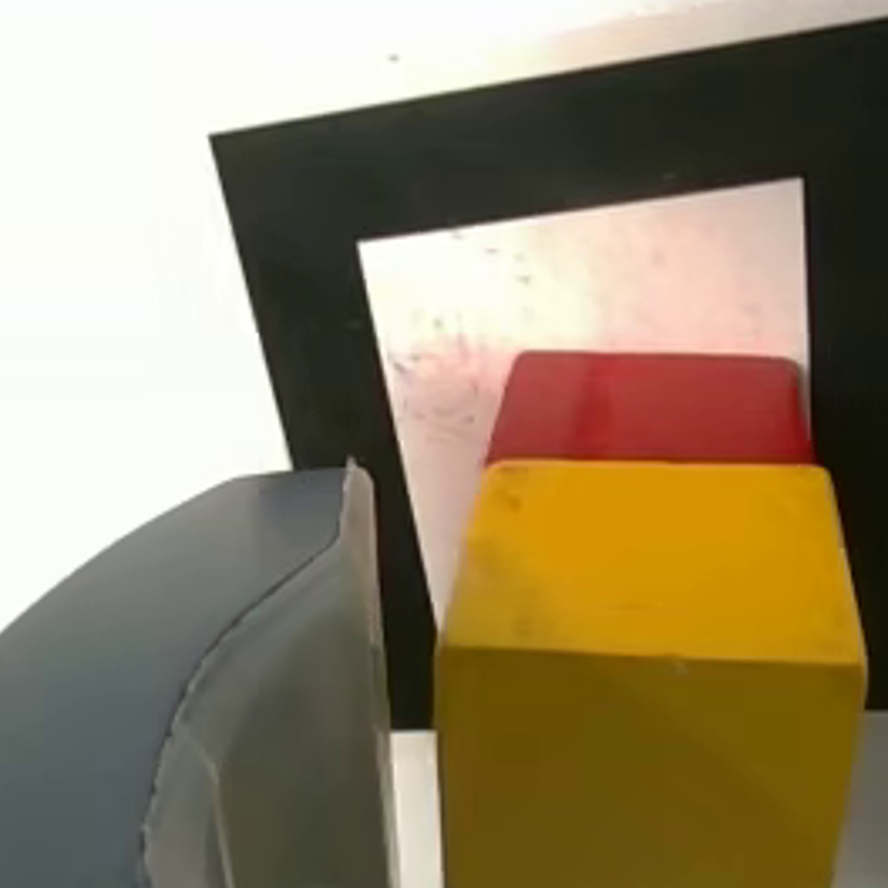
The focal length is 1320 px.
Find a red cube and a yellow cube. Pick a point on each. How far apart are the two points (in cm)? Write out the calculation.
Red cube: pixel (647, 408), depth ~ 17.3 cm
Yellow cube: pixel (654, 704), depth ~ 12.6 cm
Difference in the image plane ~ 3.7 cm
Depth difference = 17.3 - 12.6 = 4.7 cm
Straight-line distance = sqrt(difference in the image plane**2 + depth difference**2) = sqrt(3.7**2 + 4.7**2) = 6.0 cm
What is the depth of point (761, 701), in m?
0.12
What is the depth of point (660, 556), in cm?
13.8
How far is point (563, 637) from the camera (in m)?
0.13
